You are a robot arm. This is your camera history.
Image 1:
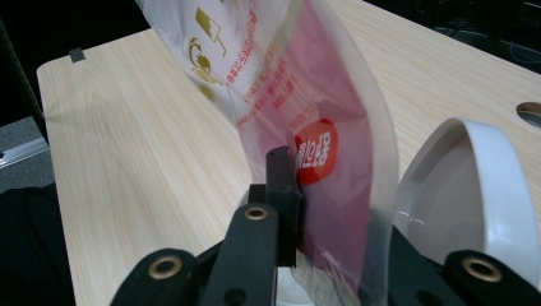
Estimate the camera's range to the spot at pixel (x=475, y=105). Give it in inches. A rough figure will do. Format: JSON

{"answer_in": 14}

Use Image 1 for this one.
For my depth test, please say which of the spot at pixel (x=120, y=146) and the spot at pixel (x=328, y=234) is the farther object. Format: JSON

{"answer": "spot at pixel (x=120, y=146)"}

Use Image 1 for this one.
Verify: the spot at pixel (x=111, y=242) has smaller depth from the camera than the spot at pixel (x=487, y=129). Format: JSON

{"answer": false}

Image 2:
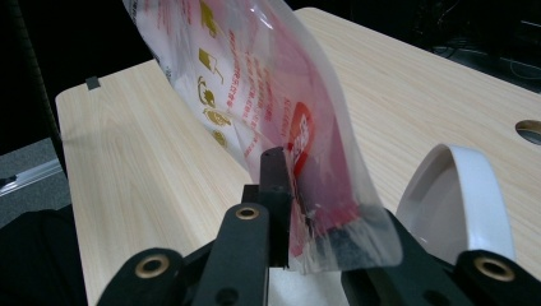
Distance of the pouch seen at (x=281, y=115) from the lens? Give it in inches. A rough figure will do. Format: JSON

{"answer_in": 5}

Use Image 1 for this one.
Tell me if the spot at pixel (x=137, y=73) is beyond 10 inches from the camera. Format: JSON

{"answer": true}

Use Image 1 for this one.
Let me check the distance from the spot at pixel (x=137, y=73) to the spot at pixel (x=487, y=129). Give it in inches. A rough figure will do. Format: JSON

{"answer_in": 18}

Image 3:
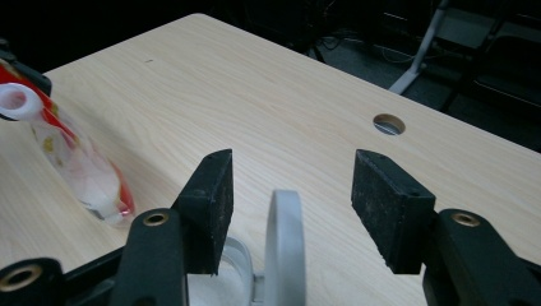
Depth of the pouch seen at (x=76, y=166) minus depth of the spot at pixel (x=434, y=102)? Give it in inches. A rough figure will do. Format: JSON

{"answer_in": -47}

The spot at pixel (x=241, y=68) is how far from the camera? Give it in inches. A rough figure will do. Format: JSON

{"answer_in": 21}

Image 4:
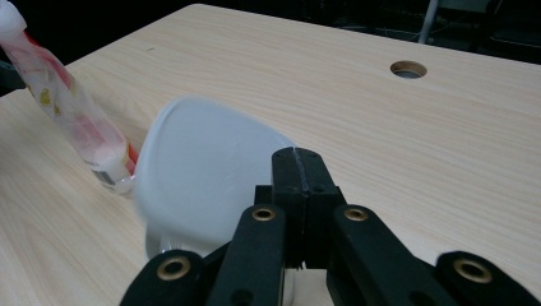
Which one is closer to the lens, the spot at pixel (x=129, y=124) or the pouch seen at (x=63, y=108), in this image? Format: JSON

{"answer": "pouch seen at (x=63, y=108)"}

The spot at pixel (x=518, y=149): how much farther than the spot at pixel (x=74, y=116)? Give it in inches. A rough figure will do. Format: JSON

{"answer_in": 2}

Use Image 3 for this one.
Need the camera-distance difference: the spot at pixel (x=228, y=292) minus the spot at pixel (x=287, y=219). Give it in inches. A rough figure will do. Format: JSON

{"answer_in": 5}

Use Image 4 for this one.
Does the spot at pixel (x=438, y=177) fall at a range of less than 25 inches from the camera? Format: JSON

{"answer": true}

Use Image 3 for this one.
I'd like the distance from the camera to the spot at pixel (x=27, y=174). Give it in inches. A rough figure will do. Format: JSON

{"answer_in": 14}

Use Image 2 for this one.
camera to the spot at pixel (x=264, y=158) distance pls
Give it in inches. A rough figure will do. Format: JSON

{"answer_in": 4}

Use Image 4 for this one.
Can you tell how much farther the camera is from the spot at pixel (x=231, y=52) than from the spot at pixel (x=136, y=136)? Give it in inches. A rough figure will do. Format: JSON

{"answer_in": 5}

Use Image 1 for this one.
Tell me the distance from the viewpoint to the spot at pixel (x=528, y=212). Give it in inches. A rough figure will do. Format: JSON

{"answer_in": 3}

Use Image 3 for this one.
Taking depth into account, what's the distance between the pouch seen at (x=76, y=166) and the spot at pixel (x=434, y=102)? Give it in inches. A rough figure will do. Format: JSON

{"answer_in": 63}

